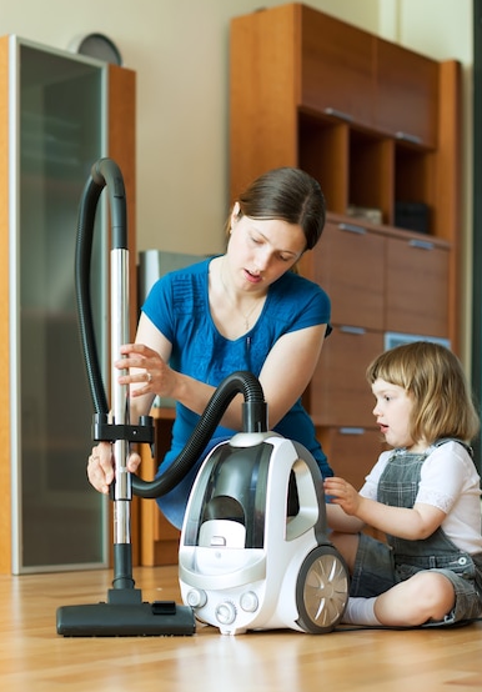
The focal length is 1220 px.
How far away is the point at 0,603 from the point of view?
9.24 feet

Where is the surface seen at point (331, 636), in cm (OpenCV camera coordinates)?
(16, 52, 219)

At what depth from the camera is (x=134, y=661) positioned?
1.87 m

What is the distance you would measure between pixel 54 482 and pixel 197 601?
1648 mm

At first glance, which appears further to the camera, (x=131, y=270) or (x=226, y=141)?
(x=226, y=141)

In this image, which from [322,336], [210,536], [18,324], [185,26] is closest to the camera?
[210,536]

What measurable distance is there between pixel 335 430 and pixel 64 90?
6.02 ft

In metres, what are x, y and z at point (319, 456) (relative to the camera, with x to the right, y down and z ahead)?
(0.16, 0.23, 2.56)

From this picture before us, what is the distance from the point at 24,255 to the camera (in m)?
3.74

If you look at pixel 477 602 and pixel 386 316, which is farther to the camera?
pixel 386 316

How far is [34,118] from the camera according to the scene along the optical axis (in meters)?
3.79

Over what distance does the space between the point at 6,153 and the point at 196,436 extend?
1.79 metres

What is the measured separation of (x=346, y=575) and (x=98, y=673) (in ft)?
2.12

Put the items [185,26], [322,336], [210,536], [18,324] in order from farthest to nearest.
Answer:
[185,26], [18,324], [322,336], [210,536]

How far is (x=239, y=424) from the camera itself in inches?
95.7

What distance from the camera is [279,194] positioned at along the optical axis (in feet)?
7.73

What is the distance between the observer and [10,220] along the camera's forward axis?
3703mm

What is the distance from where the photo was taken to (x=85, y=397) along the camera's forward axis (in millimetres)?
3884

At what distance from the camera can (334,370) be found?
4.94 meters

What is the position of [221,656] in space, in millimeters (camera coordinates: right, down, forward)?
(-31, 489, 1921)

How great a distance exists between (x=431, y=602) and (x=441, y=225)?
145 inches

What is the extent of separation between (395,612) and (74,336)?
1833mm
